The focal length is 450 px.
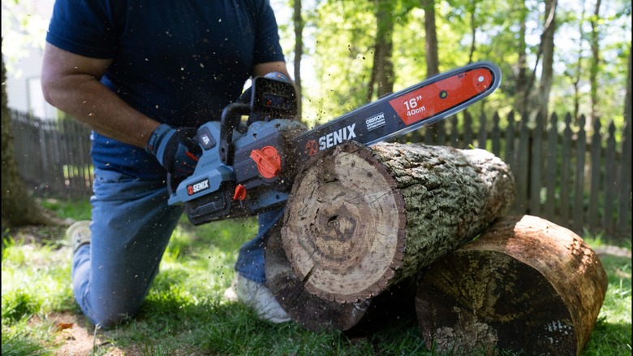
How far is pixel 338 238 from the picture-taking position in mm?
1691

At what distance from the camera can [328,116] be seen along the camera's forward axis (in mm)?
1975

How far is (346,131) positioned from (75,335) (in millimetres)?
1985

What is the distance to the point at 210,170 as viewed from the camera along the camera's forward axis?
2.01 metres

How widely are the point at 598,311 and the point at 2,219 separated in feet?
17.8

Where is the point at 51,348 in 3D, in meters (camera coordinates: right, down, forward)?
(-1.33, 0.86, 2.29)

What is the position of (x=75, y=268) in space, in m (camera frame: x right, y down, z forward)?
(-1.57, 0.59, 2.96)

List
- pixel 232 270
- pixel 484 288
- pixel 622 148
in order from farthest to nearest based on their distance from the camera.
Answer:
pixel 622 148 → pixel 232 270 → pixel 484 288

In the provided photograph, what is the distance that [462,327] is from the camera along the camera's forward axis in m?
1.95

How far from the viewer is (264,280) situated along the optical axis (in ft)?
8.41

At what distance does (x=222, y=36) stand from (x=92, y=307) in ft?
5.62

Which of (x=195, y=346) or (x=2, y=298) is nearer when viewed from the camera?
(x=195, y=346)

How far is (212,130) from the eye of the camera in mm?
2039

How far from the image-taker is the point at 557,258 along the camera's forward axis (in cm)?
196

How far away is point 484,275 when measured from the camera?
1889 millimetres

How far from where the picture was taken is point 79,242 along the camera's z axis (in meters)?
3.14

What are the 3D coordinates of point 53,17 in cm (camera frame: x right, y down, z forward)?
(-126, -77, 218)

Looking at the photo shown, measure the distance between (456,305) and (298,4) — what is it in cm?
231

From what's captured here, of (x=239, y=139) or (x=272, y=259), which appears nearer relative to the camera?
(x=239, y=139)

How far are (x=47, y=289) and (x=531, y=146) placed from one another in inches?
209

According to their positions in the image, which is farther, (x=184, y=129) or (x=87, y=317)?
(x=87, y=317)

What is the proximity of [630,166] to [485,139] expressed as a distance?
6.33ft

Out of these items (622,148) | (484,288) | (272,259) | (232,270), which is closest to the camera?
(484,288)
